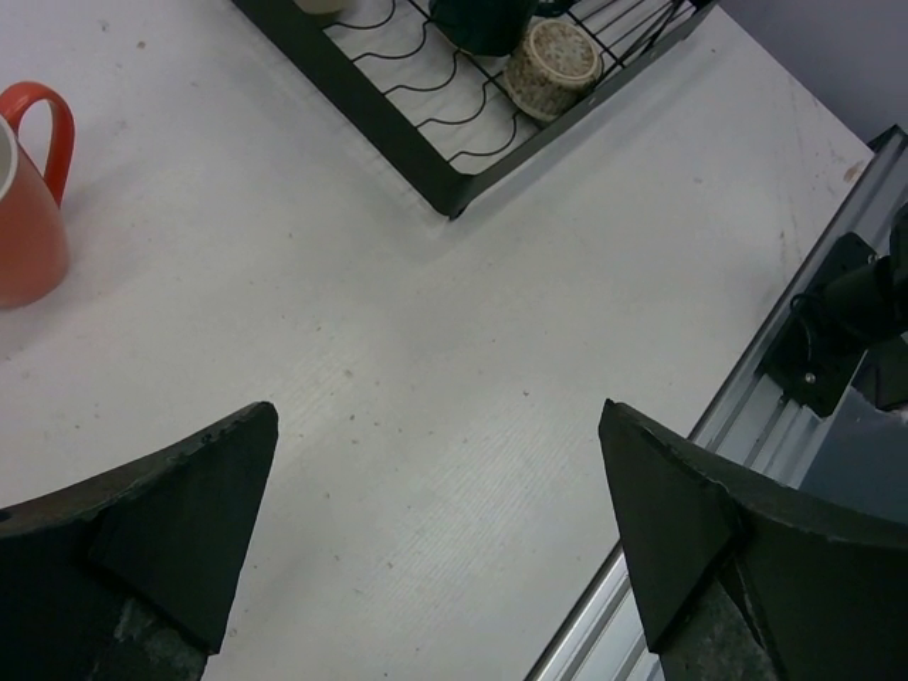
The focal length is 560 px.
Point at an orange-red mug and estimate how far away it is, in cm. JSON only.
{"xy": [33, 237], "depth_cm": 27.9}
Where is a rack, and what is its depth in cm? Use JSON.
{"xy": [430, 102], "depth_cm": 45.0}
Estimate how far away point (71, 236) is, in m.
0.342
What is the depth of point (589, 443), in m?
0.398
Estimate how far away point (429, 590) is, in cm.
33.6
